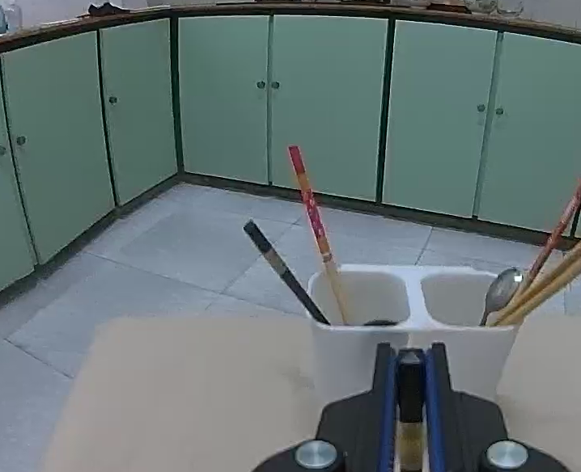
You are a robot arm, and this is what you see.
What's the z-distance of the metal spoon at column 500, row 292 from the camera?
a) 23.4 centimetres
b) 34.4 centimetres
b
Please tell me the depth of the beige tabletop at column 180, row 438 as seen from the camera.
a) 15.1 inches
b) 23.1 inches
a
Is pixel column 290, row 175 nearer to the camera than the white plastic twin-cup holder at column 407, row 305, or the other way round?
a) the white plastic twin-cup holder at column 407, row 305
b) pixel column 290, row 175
a
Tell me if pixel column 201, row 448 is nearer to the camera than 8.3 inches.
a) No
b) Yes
a
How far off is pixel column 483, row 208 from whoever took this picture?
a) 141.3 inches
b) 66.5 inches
b
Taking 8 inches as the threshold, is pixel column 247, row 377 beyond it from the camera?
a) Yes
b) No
a
